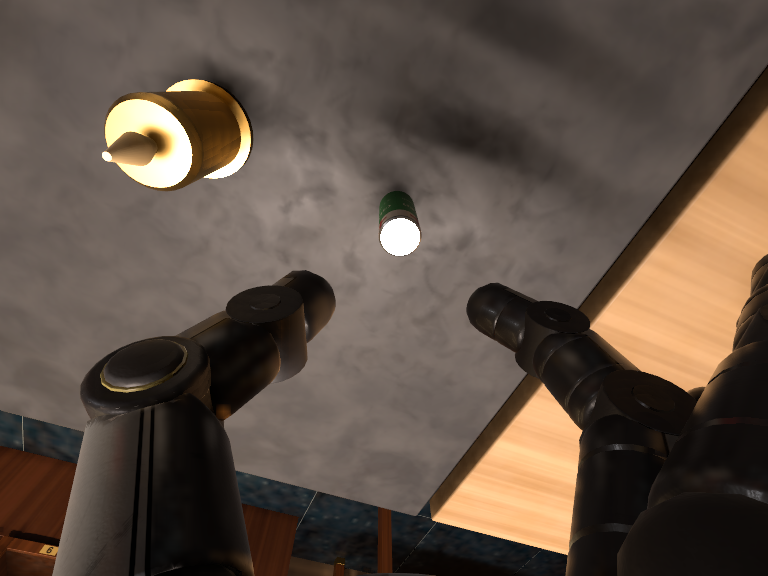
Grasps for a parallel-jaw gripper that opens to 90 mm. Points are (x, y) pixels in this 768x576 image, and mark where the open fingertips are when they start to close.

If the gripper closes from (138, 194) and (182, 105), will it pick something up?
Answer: Yes

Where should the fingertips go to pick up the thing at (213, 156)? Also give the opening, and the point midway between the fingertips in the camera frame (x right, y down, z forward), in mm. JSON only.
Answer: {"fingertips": [[111, 80], [180, 203]], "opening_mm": 61, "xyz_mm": [-119, -72, 191]}

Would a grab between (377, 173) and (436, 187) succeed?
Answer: No

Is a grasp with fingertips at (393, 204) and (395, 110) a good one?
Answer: No

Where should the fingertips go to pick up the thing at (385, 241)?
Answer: [[363, 225], [433, 216]]

